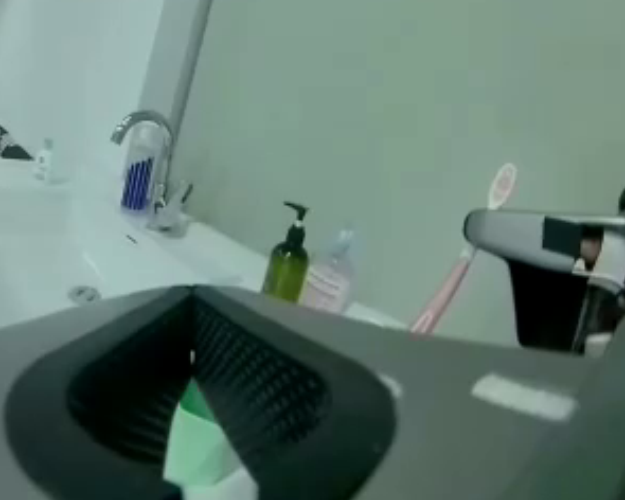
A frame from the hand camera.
- estimated depth of the cup at 193,433: 304 millimetres
- the spot at pixel 56,106 z-depth: 983 millimetres
- the spot at pixel 225,280 z-depth: 572 millimetres
- depth of the spot at pixel 234,5: 725 millimetres
- the spot at pixel 257,172 depth (from camera): 792 millimetres
- viewer distance to the spot at pixel 350,126: 684 millimetres
- the spot at pixel 62,284 distance to camera: 557 millimetres
